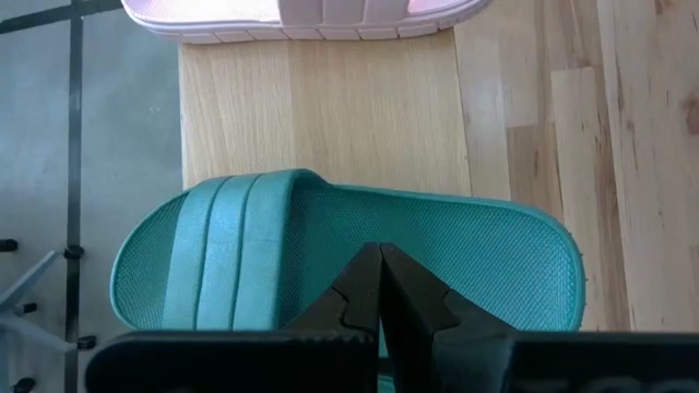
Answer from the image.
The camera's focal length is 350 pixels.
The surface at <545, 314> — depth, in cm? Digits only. 15.7
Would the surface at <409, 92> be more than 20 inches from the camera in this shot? no
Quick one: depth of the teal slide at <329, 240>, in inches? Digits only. 7.4
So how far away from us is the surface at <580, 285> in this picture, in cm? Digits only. 15.4
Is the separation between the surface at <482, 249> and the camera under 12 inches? yes
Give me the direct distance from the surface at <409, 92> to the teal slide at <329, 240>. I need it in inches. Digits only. 3.8
